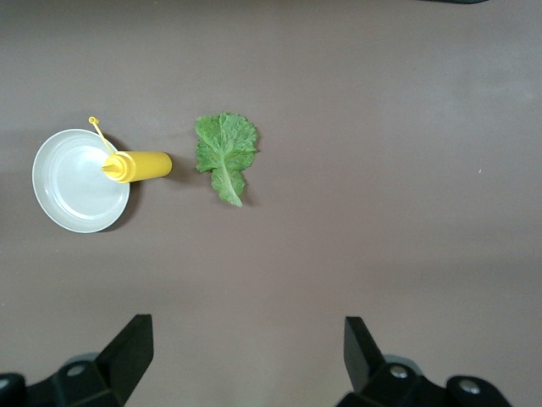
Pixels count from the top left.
In 'from the camera, the leaf is on the ___ of the yellow squeeze bottle at (124, 167)', which option is incorrect, left or right?

left

Which thirds line could the yellow squeeze bottle at (124, 167) reach without crossing the centre of the frame: left or right?

left

